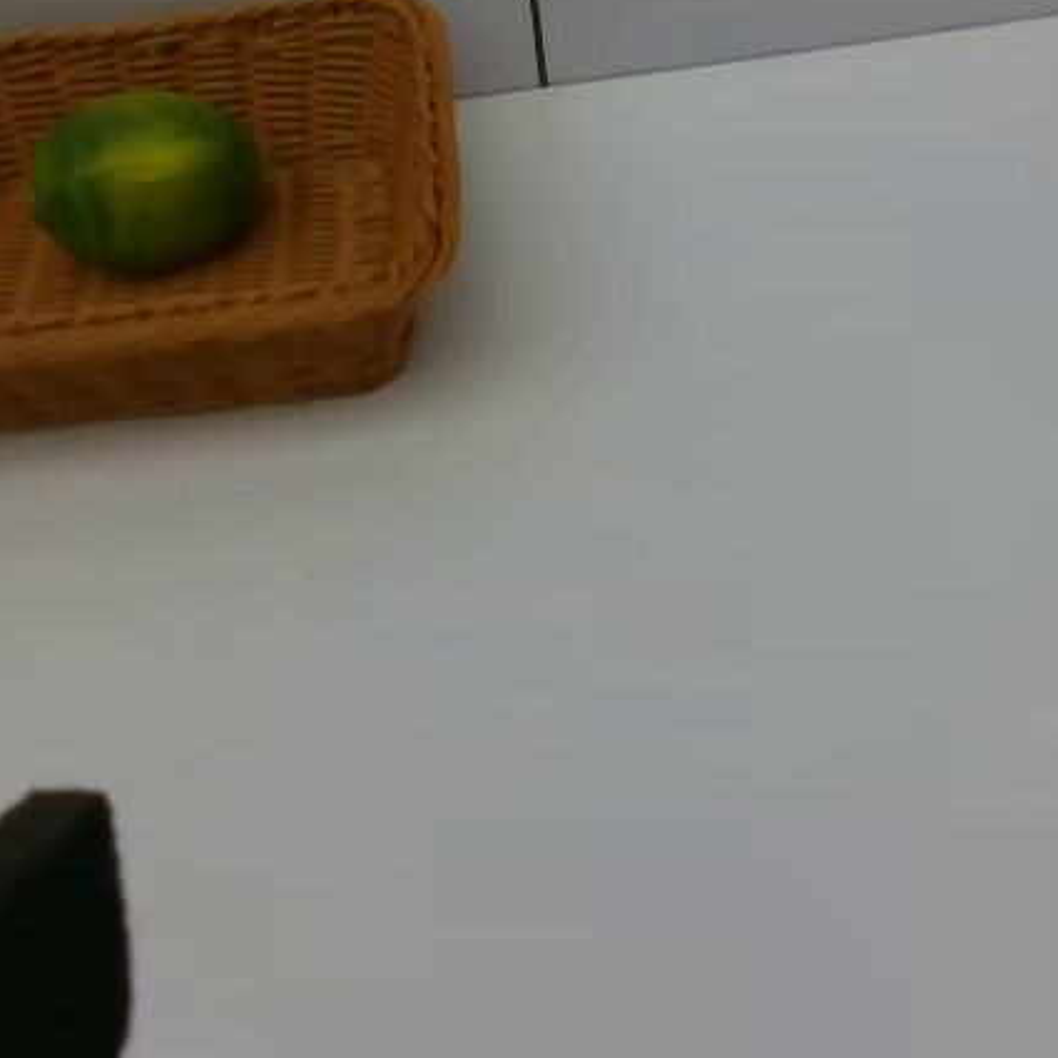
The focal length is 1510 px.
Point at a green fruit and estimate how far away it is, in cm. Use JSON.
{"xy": [148, 175], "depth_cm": 54.6}
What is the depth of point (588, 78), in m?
0.68
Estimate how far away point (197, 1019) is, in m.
0.39
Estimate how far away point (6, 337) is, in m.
0.49
